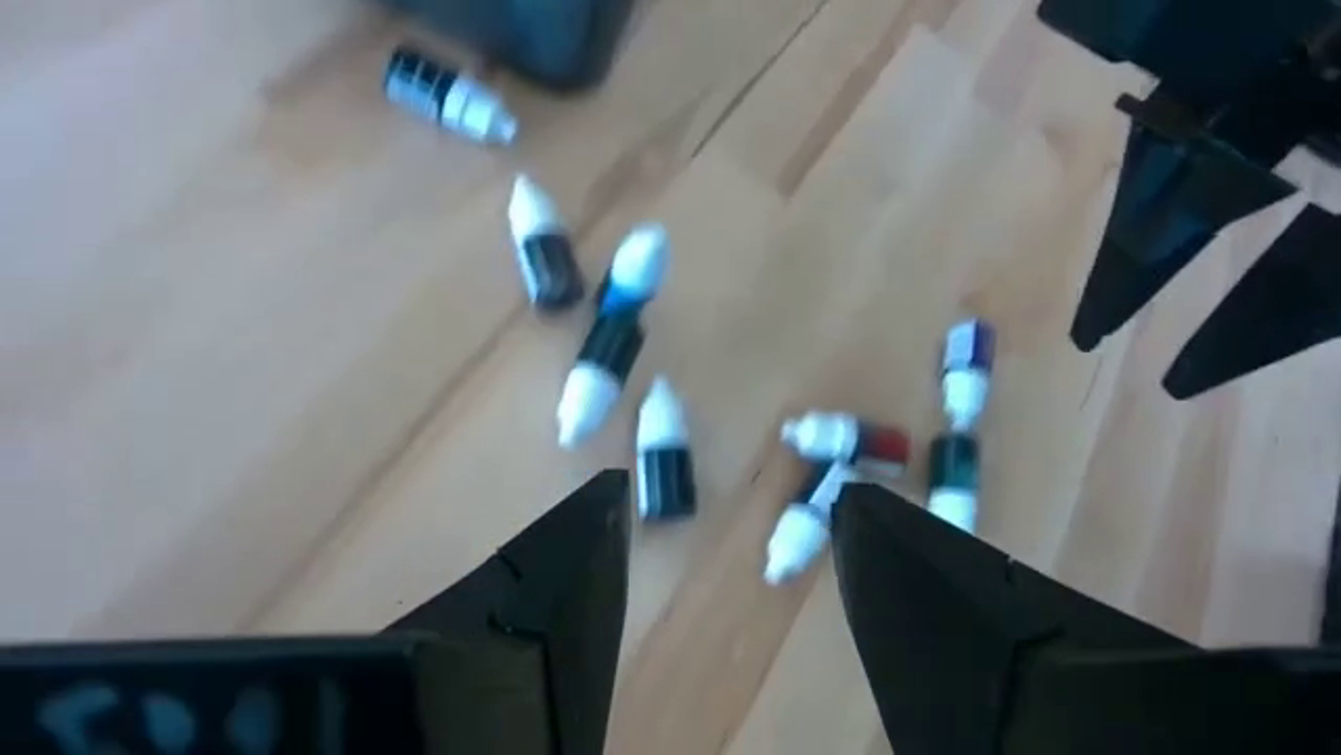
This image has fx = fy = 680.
Prompt: If the camera's axes are x right, y down, z forward, what are the coordinates of the small dark food coloring bottle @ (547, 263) relative to the camera, in millimeters?
Response: (-39, -37, 208)

